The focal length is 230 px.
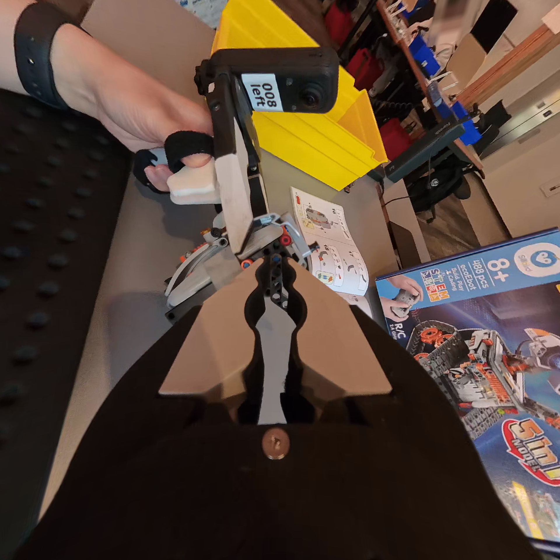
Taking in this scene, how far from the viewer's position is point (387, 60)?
2.87 meters

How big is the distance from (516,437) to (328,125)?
0.46 m

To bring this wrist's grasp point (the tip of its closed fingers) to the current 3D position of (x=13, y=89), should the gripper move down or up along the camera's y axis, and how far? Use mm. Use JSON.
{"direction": "up", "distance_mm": 145}

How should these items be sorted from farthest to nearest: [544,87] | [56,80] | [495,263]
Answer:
[544,87], [495,263], [56,80]

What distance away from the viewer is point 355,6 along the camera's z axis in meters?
3.29

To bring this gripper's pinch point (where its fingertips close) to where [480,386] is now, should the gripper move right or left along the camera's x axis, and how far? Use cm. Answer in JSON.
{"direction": "right", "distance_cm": 25.0}

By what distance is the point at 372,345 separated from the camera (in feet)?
0.26

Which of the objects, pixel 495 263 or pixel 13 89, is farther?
pixel 495 263

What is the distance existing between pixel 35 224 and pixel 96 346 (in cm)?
9.9

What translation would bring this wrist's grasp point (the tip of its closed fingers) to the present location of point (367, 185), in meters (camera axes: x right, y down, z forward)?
(0.213, -0.217, 0.417)

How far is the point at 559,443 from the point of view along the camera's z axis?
24.7cm

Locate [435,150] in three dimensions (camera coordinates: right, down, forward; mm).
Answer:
(387, -322, 587)

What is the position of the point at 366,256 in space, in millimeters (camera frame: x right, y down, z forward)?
(165, -45, 450)

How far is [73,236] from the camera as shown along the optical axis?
0.18 m

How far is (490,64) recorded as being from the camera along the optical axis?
431.6 cm

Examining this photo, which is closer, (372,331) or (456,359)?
(372,331)

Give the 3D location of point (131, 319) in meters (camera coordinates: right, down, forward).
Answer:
(-0.127, 0.034, 0.200)

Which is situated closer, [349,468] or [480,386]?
[349,468]

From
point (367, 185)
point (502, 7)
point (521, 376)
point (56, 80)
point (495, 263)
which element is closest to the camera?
point (56, 80)

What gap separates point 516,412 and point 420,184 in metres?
2.70

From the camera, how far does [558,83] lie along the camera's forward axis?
14.820ft

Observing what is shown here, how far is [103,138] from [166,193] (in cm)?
7.1

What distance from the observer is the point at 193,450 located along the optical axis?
0.05 meters

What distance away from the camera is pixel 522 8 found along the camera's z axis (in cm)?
407.3

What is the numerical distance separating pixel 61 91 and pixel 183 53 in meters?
0.26

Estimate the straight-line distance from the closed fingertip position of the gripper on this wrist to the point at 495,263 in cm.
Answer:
33.2

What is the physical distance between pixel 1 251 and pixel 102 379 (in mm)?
109
